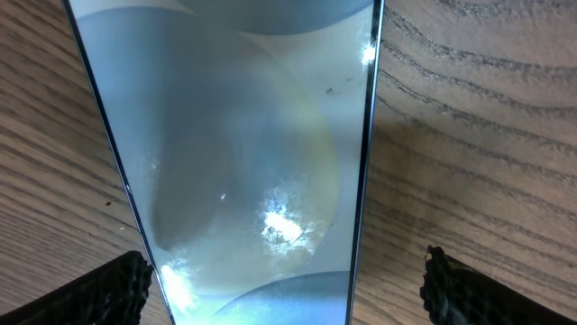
TCP vertical move in camera frame for the phone = up
the phone z-depth (cm) = 8
left or right the phone = left
